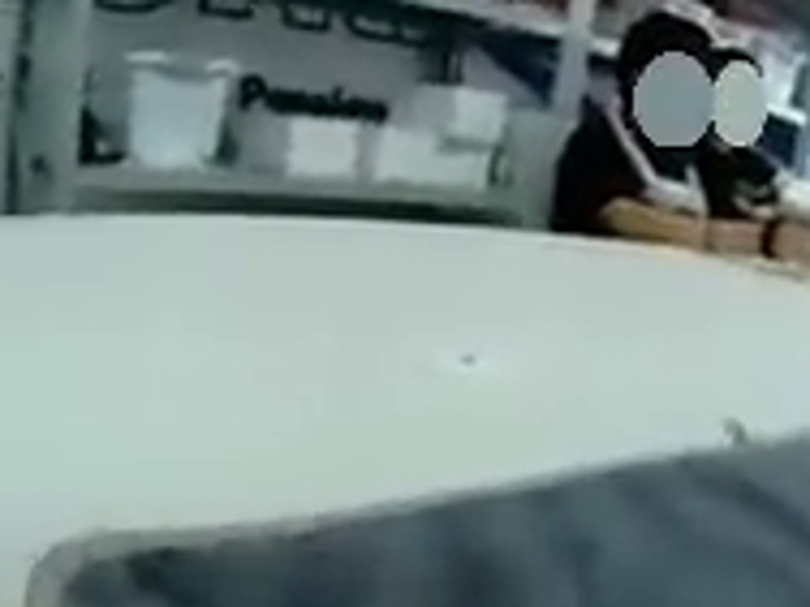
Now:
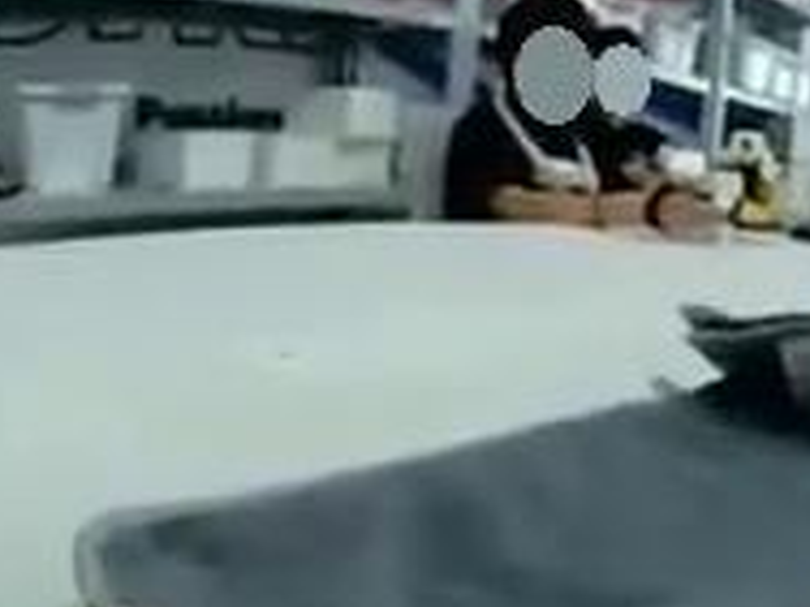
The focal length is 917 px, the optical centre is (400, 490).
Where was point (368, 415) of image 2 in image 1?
[571, 434]
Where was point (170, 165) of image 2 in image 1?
[273, 148]
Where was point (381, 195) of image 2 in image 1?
[479, 198]
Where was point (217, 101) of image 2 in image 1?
[323, 87]
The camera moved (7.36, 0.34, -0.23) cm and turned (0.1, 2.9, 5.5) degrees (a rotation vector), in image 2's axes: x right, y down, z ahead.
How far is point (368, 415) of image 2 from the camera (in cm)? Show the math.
Same point in image 1: (571, 434)
Lens distortion: small
With the camera's turn undone = (571, 434) rotated by (-0.1, -2.9, -5.5) degrees = (517, 422)
Shift in x = 517 - 368 = 149 px
Pixels from centre = 517 - 400 = 117 px
Depth = (focal length * move right - pixels from centre * move ahead) / shift = (917 * 7.36 - 117 * (-0.23)) / 149 = (6749.12 - (-26.91)) / 149 = 6776.03 / 149 = 45.5 cm
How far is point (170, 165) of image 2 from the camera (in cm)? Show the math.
Same point in image 1: (273, 148)
Lens distortion: too large to triangulate
Depth ≈ 227.6 cm
